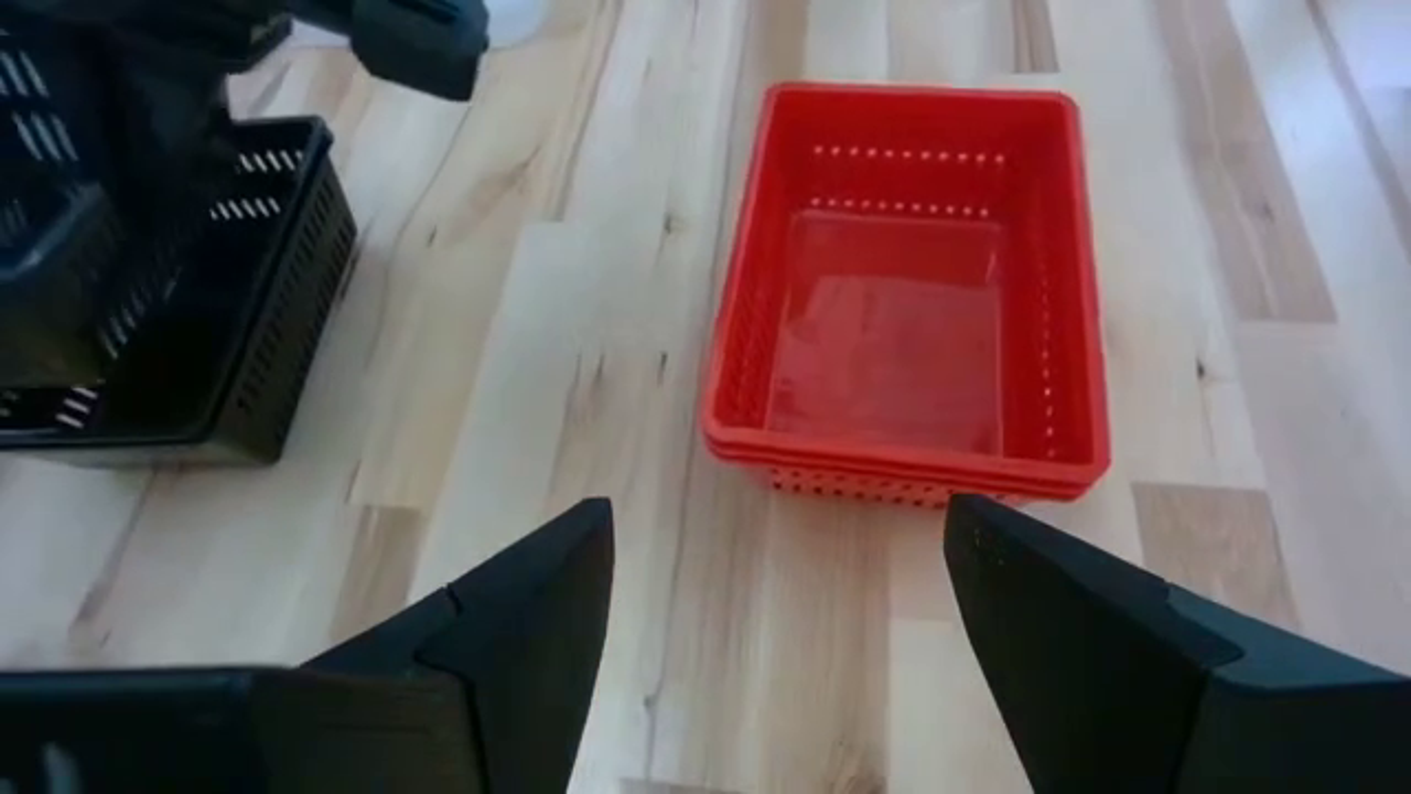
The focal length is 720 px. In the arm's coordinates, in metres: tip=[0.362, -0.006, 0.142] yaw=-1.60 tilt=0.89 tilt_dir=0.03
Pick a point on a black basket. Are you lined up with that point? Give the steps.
Black basket: at (232, 373)
Going straight down, the gripper lands at: (780, 695)
Error right in the picture ≈ -0.192 m
Error up in the picture ≈ 0.100 m
Picture right, in the arm's axes = (cos(yaw), sin(yaw)) = (cos(-1.60), sin(-1.60)) = (-0.029, -1.000)
Picture up, in the arm's axes = (-sin(yaw), cos(yaw)) = (1.000, -0.029)
Move = error right × picture right + error up × picture up = -0.192 × (-0.029, -1.000) + 0.100 × (1.000, -0.029) = (0.106, 0.189) m
Goal = tip + move = (0.362, -0.006) + (0.106, 0.189) = (0.468, 0.183) m
Length of the move = √(0.106² + 0.189²) = 0.217 m
Lined up (within 0.02 m)? 0.217 ≥ 0.02, so no
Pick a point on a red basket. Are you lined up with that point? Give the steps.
Red basket: at (905, 384)
Going straight down, the gripper lands at: (780, 695)
Error right in the picture ≈ 0.056 m
Error up in the picture ≈ 0.114 m
Picture right, in the arm's axes = (cos(yaw), sin(yaw)) = (cos(-1.60), sin(-1.60)) = (-0.029, -1.000)
Picture up, in the arm's axes = (-sin(yaw), cos(yaw)) = (1.000, -0.029)
Move = error right × picture right + error up × picture up = 0.056 × (-0.029, -1.000) + 0.114 × (1.000, -0.029) = (0.112, -0.059) m
Goal = tip + move = (0.362, -0.006) + (0.112, -0.059) = (0.474, -0.065) m
Length of the move = √(0.112² + (-0.059)²) = 0.127 m
Lined up (within 0.02 m)? 0.127 ≥ 0.02, so no
